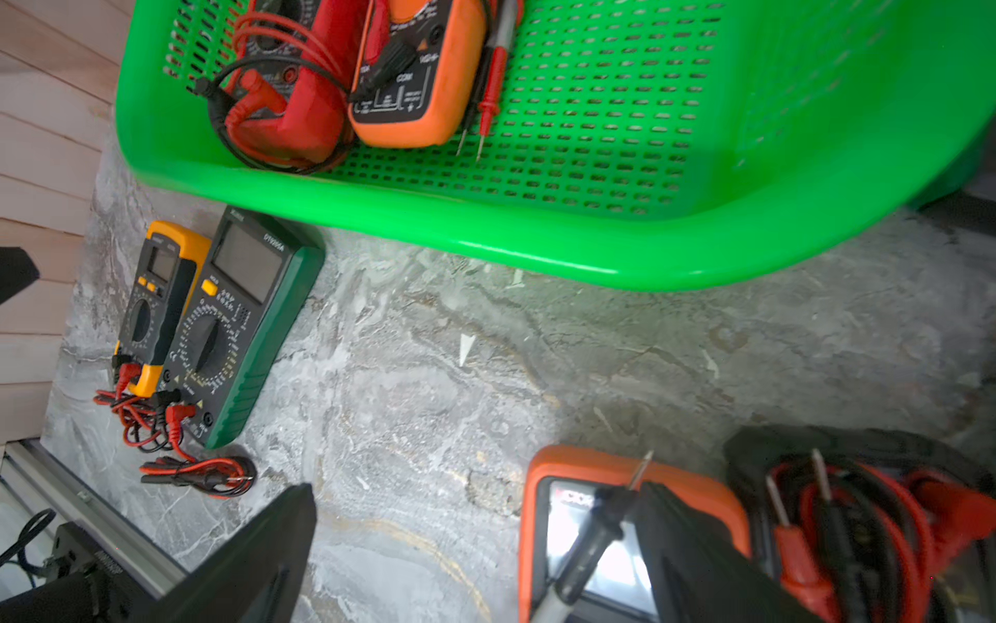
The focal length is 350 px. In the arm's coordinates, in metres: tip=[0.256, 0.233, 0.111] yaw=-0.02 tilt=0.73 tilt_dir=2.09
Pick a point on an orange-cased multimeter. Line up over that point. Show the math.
Orange-cased multimeter: at (543, 469)
Going straight down, the gripper lands at: (539, 453)
Error right in the picture ≈ 0.003 m
Error up in the picture ≈ -0.005 m
Picture right, in the arm's axes = (cos(yaw), sin(yaw)) = (cos(-0.02), sin(-0.02)) = (1.000, -0.020)
Picture up, in the arm's axes = (-sin(yaw), cos(yaw)) = (0.020, 1.000)
Move = error right * picture right + error up * picture up = 0.003 * (1.000, -0.020) + (-0.005) * (0.020, 1.000) = (0.003, -0.005) m
Goal = tip + move = (0.256, 0.233) + (0.003, -0.005) = (0.259, 0.228) m
Distance to move = sqrt(0.003^2 + (-0.005)^2) = 0.006 m
Lined up before the move (within 0.02 m)? 0.006 < 0.02, so yes
